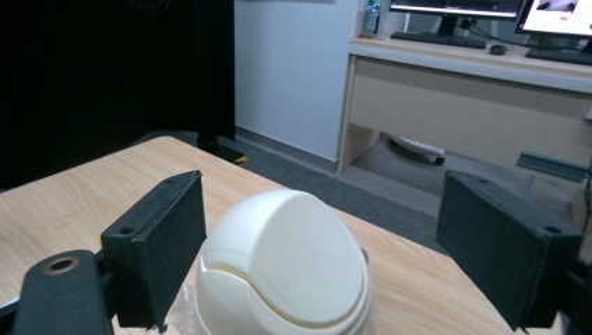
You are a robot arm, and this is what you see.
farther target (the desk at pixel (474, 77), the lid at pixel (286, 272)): the desk
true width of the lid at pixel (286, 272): 4.1 inches
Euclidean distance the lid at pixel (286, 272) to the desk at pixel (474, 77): 50.0 inches
